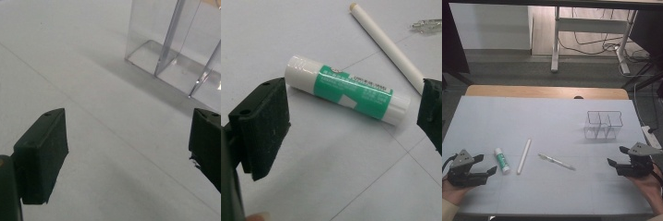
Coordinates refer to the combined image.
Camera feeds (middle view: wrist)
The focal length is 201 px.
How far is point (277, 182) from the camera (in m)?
0.127
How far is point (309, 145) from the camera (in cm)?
14.4
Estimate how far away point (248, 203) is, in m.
0.119
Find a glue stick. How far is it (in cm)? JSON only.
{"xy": [346, 90], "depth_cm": 14.7}
